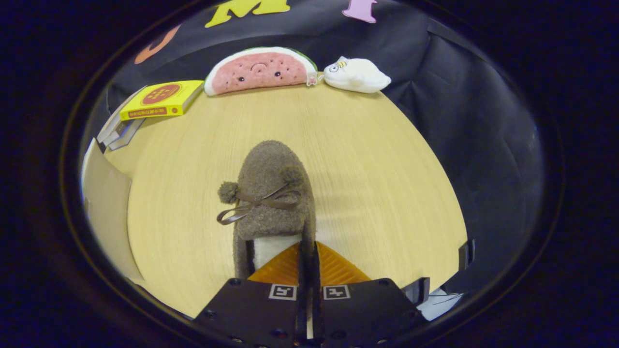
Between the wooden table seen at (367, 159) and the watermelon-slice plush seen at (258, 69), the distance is 342 mm.
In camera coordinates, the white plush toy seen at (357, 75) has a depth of 304 mm.
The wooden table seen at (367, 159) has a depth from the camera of 254 mm.
